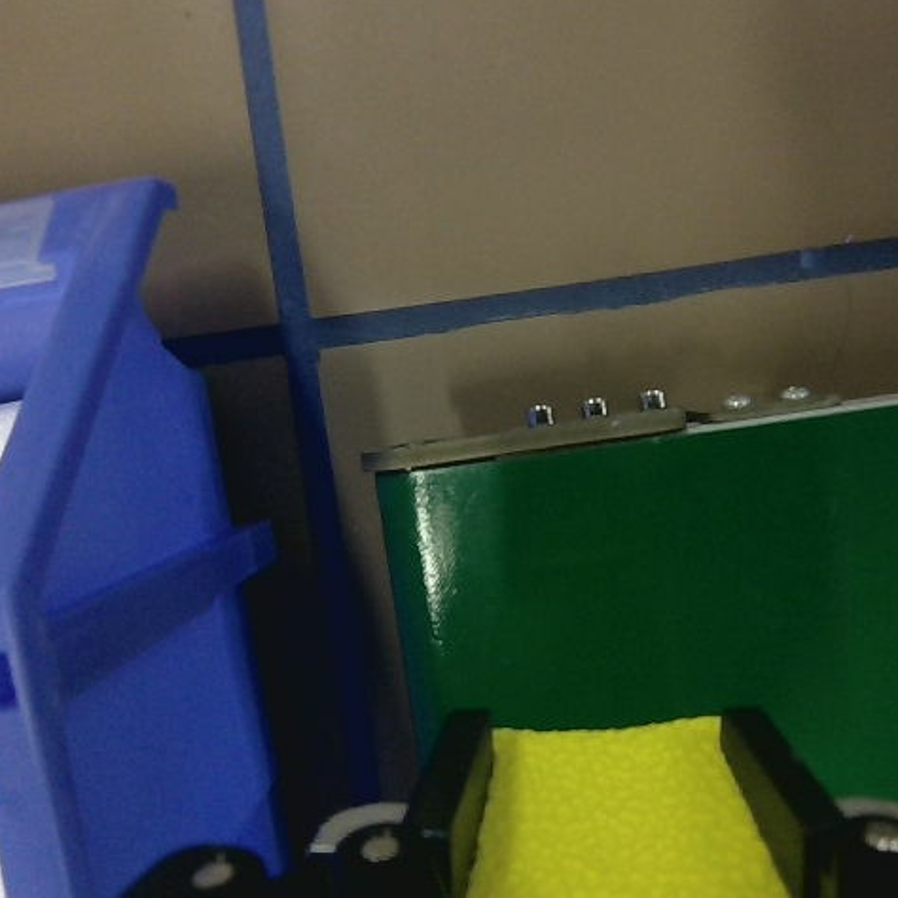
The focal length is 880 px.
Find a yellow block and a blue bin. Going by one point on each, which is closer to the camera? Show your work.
Yellow block: at (595, 813), depth ≈ 13.6 cm
Blue bin: at (103, 643), depth ≈ 17.8 cm
Compare the depths: 13.6 < 17.8
Answer: yellow block
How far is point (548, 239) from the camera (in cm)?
28.0
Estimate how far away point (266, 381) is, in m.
0.29
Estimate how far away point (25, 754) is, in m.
0.15
